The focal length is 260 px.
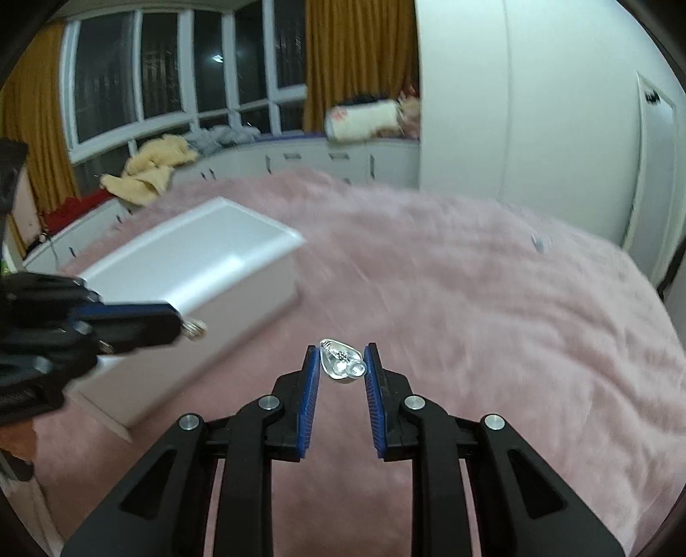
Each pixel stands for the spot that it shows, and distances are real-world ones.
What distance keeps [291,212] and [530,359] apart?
0.522m

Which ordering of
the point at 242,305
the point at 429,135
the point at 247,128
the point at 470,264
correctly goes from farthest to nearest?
the point at 247,128
the point at 429,135
the point at 470,264
the point at 242,305

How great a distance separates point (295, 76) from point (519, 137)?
1980 mm

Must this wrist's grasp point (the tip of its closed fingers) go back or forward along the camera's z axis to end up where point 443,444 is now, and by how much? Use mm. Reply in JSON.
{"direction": "back", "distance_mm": 71}

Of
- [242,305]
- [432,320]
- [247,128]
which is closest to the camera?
[242,305]

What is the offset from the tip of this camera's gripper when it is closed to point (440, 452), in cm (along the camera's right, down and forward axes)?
(2.5, 0.8, -7.3)

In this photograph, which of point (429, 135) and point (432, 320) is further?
point (429, 135)

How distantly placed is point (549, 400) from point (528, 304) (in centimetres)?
15.4

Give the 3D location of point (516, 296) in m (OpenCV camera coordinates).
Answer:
(0.253, 0.016, 0.325)

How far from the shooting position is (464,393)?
22.7cm

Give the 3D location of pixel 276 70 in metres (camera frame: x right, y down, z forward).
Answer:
(-0.625, -1.999, 1.796)

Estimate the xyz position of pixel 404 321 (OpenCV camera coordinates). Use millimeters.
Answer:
(74, 45, 311)

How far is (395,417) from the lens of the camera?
0.246ft

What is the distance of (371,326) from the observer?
30.7 centimetres

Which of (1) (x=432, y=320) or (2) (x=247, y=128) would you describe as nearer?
(1) (x=432, y=320)

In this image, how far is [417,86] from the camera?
125.7cm

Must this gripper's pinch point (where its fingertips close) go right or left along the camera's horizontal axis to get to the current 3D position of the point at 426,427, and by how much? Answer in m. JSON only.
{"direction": "right", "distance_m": 0.023}

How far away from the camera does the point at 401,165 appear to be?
1.404 m

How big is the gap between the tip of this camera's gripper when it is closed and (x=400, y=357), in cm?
15.9

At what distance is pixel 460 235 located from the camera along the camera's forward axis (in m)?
0.459

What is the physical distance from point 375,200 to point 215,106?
2532 mm

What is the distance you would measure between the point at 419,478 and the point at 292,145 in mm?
1891

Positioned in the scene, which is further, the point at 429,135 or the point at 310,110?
the point at 310,110

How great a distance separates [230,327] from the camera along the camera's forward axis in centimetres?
26.9

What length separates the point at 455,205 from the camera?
57.8 cm

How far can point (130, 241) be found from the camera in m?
0.574

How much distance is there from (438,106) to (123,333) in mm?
1223
